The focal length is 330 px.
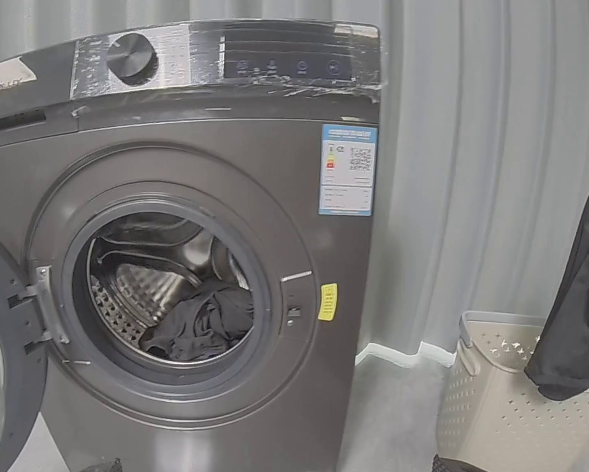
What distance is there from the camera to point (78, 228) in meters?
0.41

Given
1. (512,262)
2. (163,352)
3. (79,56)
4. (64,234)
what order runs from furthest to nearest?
(512,262) → (163,352) → (64,234) → (79,56)

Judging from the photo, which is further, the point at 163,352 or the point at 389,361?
the point at 389,361

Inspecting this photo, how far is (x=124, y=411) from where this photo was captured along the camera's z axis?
18.72 inches

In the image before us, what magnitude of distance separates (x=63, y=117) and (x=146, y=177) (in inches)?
5.40

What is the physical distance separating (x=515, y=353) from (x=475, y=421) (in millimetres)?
308

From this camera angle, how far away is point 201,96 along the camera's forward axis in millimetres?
374

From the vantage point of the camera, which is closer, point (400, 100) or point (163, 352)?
point (163, 352)

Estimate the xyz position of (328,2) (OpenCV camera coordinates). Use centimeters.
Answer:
(10.5, -68.8, 89.0)

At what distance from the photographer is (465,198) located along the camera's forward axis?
3.401 feet

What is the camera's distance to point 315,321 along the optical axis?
459 mm

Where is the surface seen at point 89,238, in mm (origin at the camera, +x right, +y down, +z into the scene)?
(-284, -5, 415)

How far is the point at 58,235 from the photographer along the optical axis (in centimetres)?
41.3

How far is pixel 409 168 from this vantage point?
102.4 cm

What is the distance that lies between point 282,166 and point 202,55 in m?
0.16

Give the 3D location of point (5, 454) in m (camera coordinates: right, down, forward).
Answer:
(-0.438, 0.311, 0.317)

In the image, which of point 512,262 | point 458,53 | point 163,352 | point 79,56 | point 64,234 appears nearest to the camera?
point 79,56

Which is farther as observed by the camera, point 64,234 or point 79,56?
point 64,234

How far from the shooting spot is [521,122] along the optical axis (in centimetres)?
98.7

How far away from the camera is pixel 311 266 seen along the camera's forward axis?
0.44 m

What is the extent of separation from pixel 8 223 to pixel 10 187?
0.181 feet

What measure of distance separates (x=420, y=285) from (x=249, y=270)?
799 millimetres

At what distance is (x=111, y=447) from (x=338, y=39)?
0.76 meters
